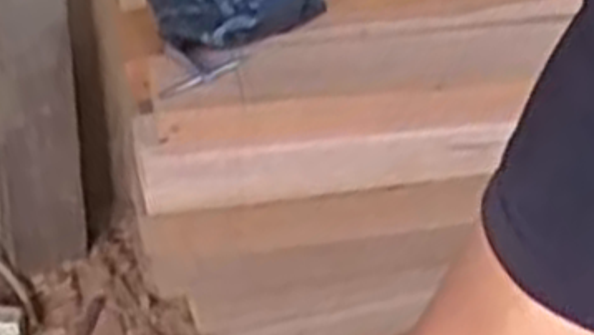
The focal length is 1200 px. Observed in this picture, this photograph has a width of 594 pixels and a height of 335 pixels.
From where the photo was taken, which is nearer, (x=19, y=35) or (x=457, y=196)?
(x=457, y=196)

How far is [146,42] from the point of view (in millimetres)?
1403

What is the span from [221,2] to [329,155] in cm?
19.0

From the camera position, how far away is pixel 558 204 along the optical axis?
0.325m

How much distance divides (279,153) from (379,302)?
0.698 ft

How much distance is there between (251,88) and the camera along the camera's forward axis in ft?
4.002

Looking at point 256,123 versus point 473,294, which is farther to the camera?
point 256,123

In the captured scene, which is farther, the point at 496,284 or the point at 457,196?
the point at 457,196

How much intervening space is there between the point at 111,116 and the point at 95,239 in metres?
0.164

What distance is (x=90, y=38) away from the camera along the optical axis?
1509mm

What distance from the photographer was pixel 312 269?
4.223 feet

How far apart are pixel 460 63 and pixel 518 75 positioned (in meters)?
0.064

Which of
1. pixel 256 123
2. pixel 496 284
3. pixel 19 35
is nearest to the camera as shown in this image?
pixel 496 284

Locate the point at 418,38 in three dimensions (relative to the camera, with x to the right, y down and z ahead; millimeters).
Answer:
(129, -137, 1278)

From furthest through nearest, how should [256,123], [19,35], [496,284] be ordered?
[19,35] → [256,123] → [496,284]

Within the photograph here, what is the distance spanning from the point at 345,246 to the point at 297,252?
0.052 metres

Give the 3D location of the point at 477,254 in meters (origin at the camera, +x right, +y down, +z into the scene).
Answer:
(0.054, 0.026, 0.364)

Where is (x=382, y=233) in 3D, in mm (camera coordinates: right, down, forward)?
(90, 69, 1285)

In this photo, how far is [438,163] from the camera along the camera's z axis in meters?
1.262

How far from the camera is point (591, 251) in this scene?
1.061 ft

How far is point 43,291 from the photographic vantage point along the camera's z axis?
4.967 feet

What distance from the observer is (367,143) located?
4.048 feet

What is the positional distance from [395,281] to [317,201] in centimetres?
13.3
